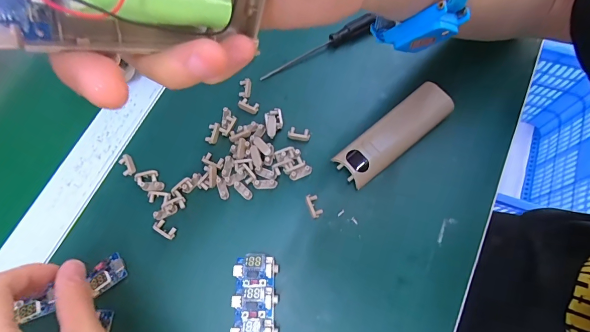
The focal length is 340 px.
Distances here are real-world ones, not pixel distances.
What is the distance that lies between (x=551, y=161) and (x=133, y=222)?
3.381ft

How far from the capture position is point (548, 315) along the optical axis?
32.3 cm

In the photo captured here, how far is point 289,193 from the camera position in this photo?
277 mm

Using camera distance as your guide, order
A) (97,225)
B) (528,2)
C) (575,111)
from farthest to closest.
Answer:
1. (575,111)
2. (97,225)
3. (528,2)

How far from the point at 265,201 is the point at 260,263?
5.2cm

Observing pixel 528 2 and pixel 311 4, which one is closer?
pixel 311 4

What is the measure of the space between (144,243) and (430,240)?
0.226 meters

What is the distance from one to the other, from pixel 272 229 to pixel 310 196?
0.041 metres

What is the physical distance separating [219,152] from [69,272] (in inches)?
5.35

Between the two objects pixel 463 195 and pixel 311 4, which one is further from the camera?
pixel 463 195

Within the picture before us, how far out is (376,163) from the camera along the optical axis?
272mm

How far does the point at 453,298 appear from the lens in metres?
0.247

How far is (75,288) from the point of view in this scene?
0.688ft

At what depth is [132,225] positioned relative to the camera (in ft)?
0.897

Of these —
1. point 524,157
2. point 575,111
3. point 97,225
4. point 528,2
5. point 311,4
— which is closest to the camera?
point 311,4

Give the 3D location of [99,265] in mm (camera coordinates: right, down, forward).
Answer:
(-152, 77, 261)

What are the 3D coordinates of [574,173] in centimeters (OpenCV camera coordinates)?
(66.5, 1.8, 79.9)

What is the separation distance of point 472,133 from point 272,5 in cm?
21.3

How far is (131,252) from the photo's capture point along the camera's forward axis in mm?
267

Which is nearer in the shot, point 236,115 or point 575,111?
point 236,115

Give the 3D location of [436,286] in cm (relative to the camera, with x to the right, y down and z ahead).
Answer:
(10.5, 9.0, 25.1)

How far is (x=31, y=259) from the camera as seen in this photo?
0.262 meters

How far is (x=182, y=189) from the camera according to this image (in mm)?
280
